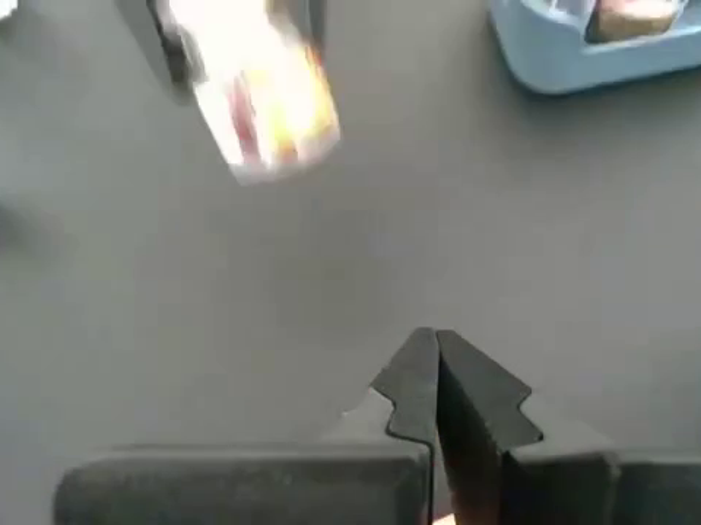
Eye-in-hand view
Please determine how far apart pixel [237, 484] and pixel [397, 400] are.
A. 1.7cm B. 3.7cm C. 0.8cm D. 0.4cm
B
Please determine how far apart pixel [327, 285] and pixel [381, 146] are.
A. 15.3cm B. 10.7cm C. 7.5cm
B
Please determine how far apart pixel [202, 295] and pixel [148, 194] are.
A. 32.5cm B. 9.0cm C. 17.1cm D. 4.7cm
B
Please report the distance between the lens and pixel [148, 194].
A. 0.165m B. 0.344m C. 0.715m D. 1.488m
B
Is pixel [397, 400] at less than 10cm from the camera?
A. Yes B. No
A
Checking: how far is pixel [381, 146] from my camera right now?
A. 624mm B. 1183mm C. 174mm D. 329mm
D
